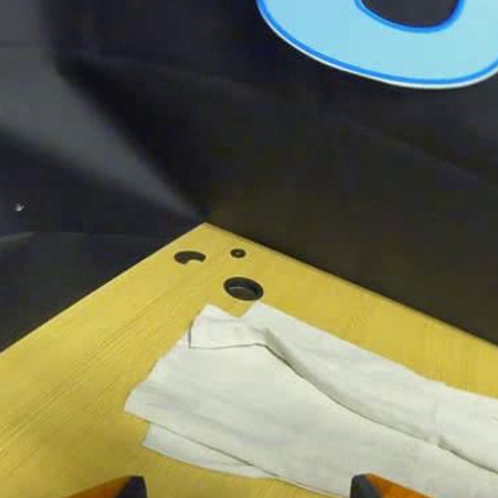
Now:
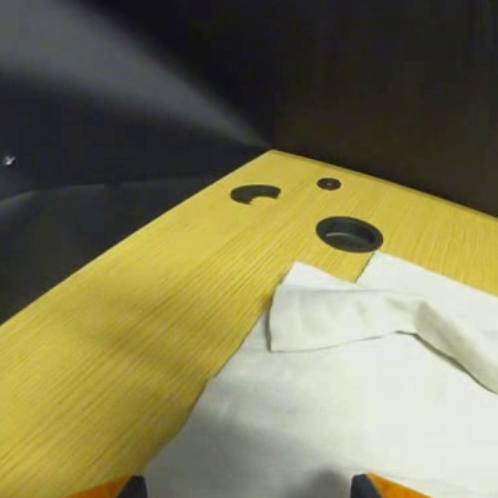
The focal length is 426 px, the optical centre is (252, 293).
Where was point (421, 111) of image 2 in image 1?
[299, 213]
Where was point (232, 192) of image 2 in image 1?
[175, 255]
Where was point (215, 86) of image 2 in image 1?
[173, 178]
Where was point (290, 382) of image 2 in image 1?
[197, 361]
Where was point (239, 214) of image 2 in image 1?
[177, 271]
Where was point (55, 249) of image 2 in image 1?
[44, 275]
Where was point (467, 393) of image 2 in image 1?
[287, 375]
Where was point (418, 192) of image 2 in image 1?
[297, 262]
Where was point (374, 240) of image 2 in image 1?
[258, 293]
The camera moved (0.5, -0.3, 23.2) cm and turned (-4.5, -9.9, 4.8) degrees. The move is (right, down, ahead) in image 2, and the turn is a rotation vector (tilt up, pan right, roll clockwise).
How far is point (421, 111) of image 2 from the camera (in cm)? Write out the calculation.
Same point in image 1: (299, 213)
Lens distortion: too large to triangulate
Estimated depth ~ 31.6 cm
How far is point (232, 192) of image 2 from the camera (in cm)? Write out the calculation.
Same point in image 1: (175, 255)
Lens distortion: too large to triangulate
Estimated depth ~ 36.3 cm
